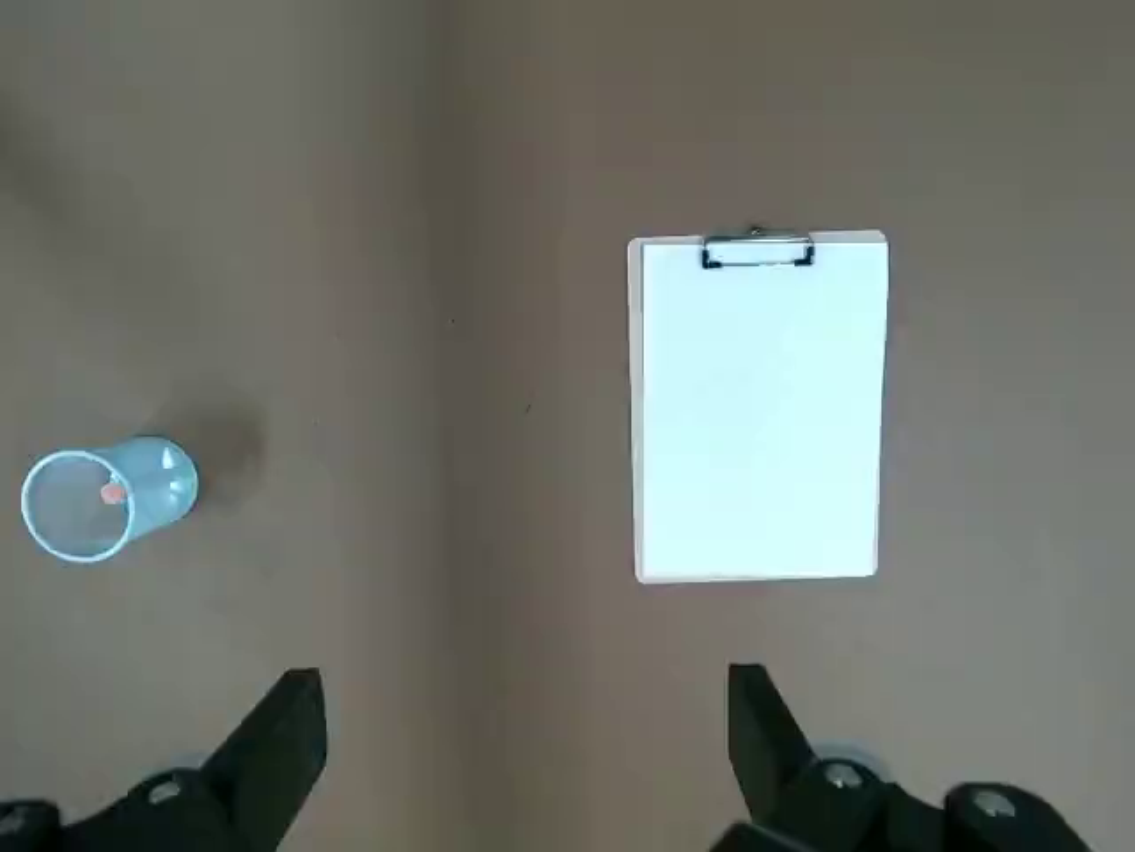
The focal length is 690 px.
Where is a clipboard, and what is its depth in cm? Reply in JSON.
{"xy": [758, 323], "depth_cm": 59.9}
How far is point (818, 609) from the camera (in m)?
0.63
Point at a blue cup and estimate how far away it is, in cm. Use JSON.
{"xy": [89, 501], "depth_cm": 57.6}
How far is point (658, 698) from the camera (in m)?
0.65
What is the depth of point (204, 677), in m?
0.65
